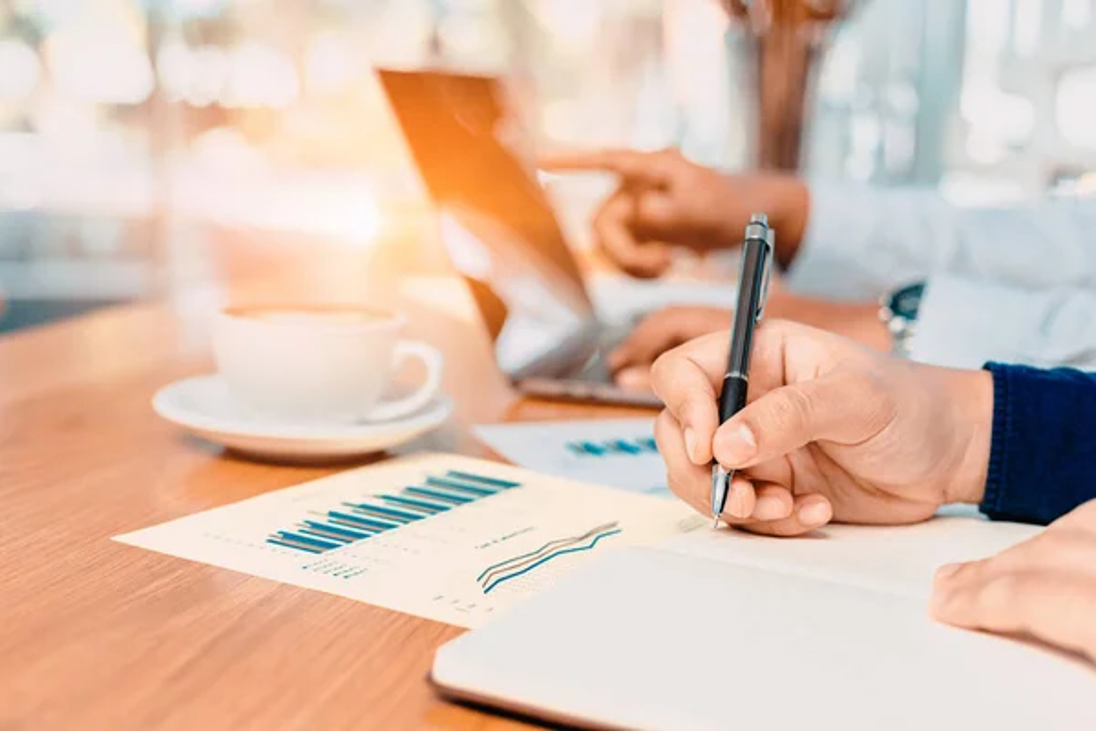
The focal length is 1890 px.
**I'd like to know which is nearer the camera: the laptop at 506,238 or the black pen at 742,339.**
The black pen

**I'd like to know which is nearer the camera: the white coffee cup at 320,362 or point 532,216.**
The white coffee cup at 320,362

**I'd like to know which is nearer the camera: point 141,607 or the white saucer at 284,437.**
Point 141,607

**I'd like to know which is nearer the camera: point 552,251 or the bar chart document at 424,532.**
The bar chart document at 424,532

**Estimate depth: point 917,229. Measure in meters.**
About 1.544m

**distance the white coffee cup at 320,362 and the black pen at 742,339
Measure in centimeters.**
About 22.8cm

